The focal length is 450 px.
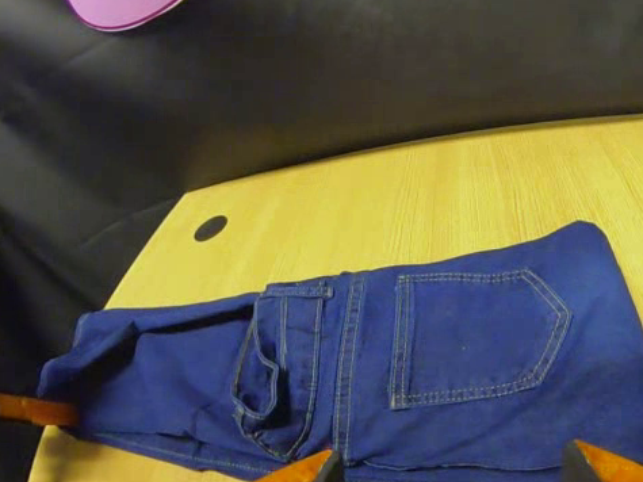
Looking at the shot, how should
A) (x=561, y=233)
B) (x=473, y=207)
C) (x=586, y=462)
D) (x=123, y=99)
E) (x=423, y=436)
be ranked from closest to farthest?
(x=586, y=462) → (x=423, y=436) → (x=561, y=233) → (x=473, y=207) → (x=123, y=99)

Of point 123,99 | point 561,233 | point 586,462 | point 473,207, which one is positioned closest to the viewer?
point 586,462

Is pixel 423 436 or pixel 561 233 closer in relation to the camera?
pixel 423 436

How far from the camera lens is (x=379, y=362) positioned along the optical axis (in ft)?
0.94

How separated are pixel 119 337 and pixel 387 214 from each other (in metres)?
0.36

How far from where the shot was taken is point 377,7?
448mm

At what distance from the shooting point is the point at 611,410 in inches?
7.63

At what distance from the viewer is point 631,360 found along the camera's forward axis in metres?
0.21

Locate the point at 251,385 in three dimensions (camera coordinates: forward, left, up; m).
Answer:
(0.307, 0.057, -0.117)

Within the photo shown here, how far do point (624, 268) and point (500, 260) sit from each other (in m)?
0.12

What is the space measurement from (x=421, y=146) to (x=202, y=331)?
15.75 inches

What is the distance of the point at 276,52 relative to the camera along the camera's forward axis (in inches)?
20.16

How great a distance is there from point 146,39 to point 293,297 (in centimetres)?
45.5

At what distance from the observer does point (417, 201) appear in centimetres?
49.6

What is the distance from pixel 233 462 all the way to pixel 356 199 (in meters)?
0.37

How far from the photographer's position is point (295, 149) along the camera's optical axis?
0.63 meters

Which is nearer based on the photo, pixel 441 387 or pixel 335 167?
pixel 441 387

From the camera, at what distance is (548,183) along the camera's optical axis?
43.9cm

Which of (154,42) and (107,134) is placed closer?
(154,42)

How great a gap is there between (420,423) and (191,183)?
1.925 feet

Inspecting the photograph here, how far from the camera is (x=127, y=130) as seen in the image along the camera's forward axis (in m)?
0.63

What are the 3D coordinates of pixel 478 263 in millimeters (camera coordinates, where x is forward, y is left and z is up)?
(319, -119, -19)

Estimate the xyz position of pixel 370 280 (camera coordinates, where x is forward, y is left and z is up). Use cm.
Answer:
(34.5, -3.8, -3.6)
